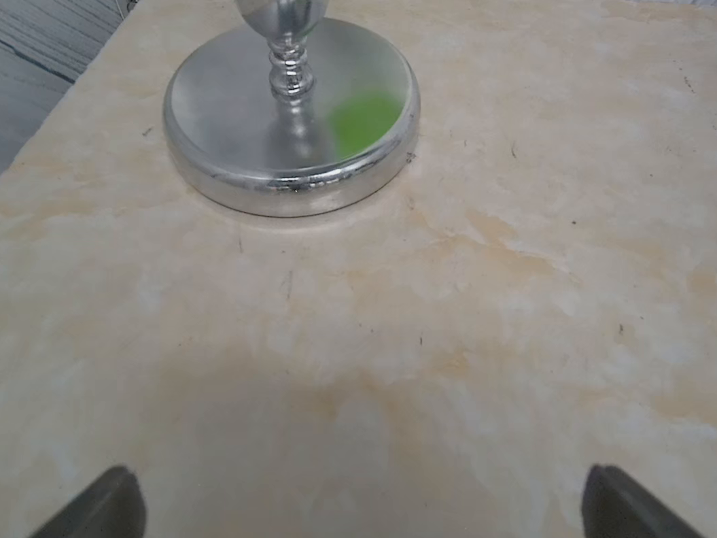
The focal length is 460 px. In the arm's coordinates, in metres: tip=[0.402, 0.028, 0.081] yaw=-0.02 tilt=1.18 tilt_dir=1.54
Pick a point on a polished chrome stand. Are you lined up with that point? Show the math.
Polished chrome stand: at (289, 160)
Where the gripper would land if lowered straight down: (348, 537)
Error right in the picture ≈ -0.027 m
Error up in the picture ≈ 0.135 m
Picture right, in the arm's axes = (cos(yaw), sin(yaw)) = (cos(-0.02), sin(-0.02)) = (1.000, -0.020)
Picture up, in the arm's axes = (-sin(yaw), cos(yaw)) = (0.020, 1.000)
Move = error right × picture right + error up × picture up = -0.027 × (1.000, -0.020) + 0.135 × (0.020, 1.000) = (-0.024, 0.136) m
New position = tip + move = (0.402, 0.028) + (-0.024, 0.136) = (0.378, 0.164) m
Length of the move = √((-0.024)² + 0.136²) = 0.138 m
Lined up (within 0.02 m)? 0.138 ≥ 0.02, so no
